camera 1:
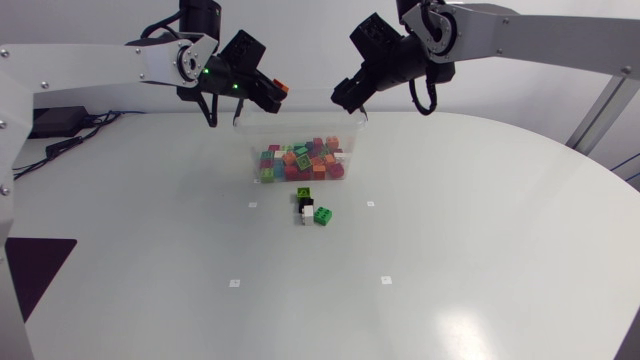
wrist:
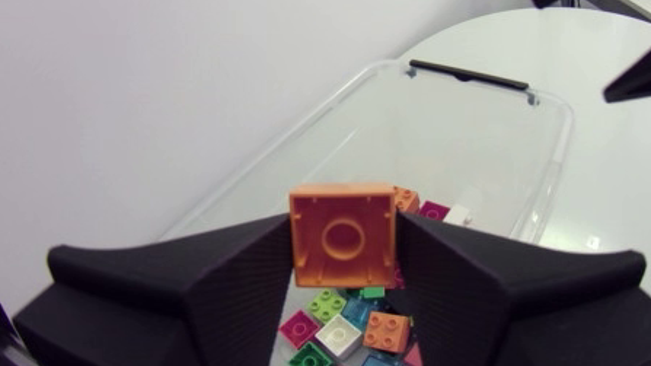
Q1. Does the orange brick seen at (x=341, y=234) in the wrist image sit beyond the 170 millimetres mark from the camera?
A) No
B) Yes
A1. A

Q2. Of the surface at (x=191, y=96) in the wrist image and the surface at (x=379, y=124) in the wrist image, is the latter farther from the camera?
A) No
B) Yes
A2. A

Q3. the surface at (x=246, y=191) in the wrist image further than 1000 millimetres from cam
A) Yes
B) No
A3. B

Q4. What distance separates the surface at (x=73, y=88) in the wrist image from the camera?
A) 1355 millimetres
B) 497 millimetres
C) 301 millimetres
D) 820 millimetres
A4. C

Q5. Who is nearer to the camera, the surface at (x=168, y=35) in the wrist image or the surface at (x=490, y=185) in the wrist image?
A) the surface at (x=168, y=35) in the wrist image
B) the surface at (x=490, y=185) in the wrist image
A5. B

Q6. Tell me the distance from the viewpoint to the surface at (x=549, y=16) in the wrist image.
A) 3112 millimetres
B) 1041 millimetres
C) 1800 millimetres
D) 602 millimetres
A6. D

